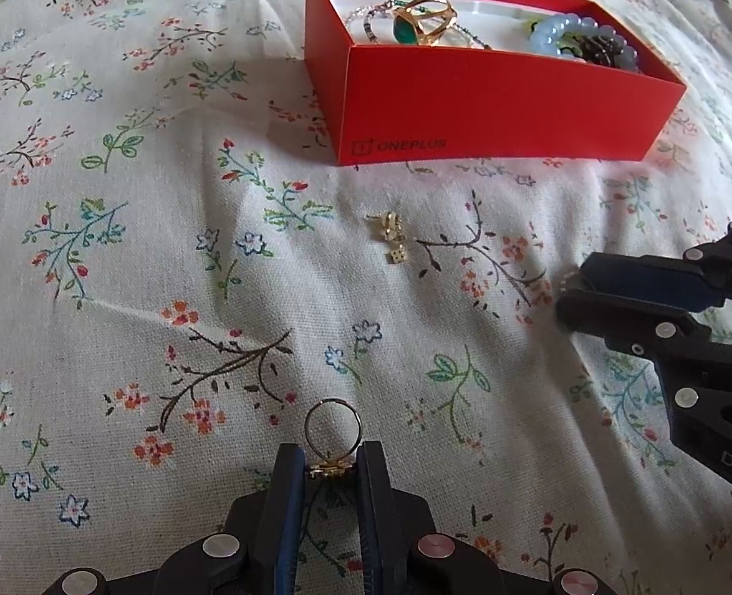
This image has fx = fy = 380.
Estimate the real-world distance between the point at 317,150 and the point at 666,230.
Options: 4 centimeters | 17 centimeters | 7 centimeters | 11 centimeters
17 centimeters
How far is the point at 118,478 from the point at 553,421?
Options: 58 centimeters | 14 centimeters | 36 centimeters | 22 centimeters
14 centimeters
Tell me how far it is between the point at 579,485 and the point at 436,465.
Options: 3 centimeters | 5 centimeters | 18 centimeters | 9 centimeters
5 centimeters
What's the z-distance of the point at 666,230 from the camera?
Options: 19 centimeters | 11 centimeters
19 centimeters
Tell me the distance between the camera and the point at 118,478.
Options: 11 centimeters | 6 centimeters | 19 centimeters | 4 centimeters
11 centimeters
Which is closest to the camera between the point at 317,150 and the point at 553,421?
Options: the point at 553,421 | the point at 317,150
the point at 553,421
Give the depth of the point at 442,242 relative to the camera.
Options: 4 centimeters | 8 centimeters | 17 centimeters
17 centimeters
